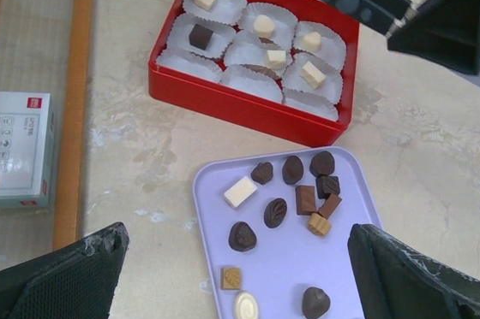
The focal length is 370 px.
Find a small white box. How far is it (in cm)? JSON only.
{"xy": [12, 149], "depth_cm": 33.7}
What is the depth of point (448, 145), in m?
0.559
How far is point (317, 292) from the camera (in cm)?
38.8
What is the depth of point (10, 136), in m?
0.341
